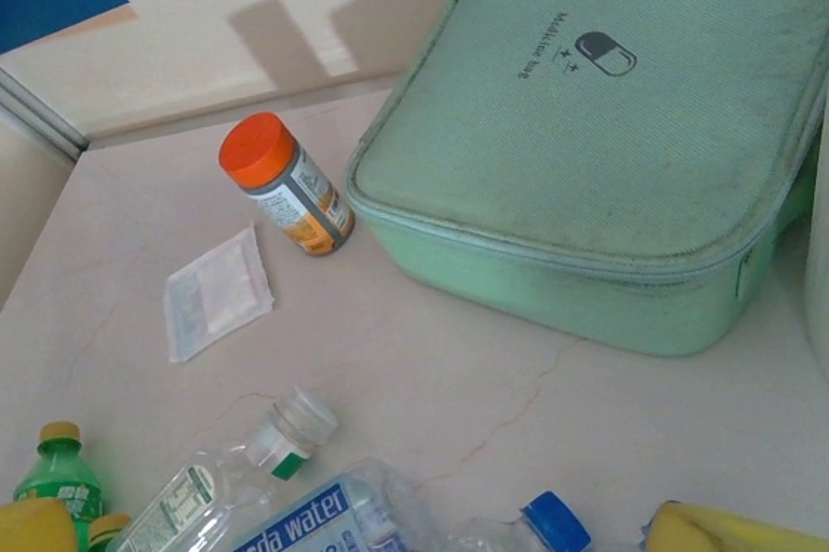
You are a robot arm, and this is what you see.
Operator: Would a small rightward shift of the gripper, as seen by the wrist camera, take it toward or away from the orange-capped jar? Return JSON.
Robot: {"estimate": "away from"}
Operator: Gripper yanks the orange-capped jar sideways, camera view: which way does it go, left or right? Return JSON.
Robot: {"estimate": "right"}
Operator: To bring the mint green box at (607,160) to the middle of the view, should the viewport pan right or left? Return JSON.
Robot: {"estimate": "right"}
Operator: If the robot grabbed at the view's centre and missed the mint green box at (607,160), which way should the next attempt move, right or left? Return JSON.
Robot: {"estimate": "right"}
